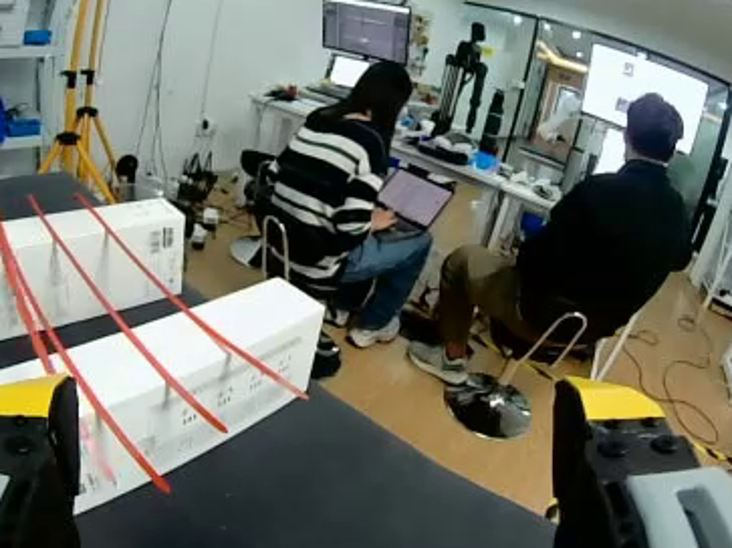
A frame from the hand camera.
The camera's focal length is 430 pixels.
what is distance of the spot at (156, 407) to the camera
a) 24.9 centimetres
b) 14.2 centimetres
a)

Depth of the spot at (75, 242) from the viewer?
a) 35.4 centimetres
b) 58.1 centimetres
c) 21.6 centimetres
a)

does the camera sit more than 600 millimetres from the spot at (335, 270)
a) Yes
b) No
a)

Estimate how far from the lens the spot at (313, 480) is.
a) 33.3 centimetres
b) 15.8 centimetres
a)

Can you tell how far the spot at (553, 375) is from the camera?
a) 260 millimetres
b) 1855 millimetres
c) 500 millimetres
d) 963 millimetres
b)

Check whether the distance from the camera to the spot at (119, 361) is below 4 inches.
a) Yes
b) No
b)

